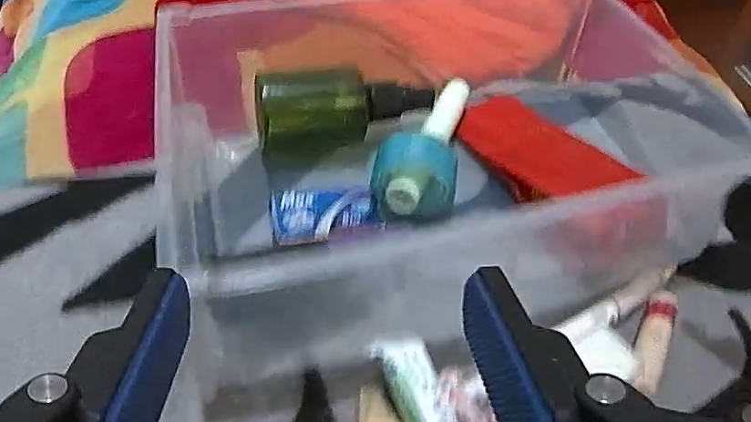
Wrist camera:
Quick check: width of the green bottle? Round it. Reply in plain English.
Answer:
Edge to edge, the green bottle spans 4 cm.
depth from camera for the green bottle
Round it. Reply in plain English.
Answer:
Along the camera's viewing axis, the green bottle is 27 cm out.
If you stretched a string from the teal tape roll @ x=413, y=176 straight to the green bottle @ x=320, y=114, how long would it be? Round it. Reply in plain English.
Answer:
From the teal tape roll to the green bottle it is 6 cm.
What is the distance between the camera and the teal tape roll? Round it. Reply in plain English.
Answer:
The depth of the teal tape roll is 24 cm.
